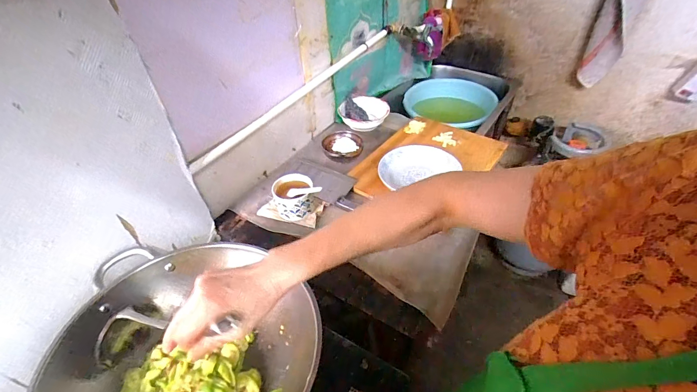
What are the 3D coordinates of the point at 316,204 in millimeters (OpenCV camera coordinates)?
(-74, 21, 800)

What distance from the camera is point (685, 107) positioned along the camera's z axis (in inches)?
45.54

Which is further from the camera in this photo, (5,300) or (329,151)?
(329,151)

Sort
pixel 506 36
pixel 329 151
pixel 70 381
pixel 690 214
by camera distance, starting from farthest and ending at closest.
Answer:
pixel 506 36, pixel 329 151, pixel 70 381, pixel 690 214

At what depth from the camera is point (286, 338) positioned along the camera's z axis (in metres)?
0.53

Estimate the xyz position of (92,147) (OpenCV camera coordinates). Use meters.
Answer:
(-0.385, -0.073, 0.513)

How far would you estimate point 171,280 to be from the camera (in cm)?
56.8

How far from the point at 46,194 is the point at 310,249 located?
407 mm

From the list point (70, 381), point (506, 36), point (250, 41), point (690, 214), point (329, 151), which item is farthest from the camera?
point (506, 36)

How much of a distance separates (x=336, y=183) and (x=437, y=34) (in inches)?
23.69

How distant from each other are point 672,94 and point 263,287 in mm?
1490

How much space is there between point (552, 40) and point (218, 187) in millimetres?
1237

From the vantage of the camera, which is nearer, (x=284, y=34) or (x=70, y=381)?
(x=70, y=381)

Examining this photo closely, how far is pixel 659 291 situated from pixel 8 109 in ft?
2.13

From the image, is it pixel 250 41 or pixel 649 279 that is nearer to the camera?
pixel 649 279

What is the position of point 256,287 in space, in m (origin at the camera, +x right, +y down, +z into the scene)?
(-0.097, 0.096, 0.360)

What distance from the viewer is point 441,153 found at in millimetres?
864

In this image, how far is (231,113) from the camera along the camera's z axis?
0.75m

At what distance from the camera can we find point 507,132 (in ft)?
4.68

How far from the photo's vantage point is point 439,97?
1.40 meters

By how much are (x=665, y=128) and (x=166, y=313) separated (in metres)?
1.61

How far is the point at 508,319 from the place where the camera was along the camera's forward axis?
0.56 m

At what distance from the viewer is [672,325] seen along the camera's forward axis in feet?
0.54
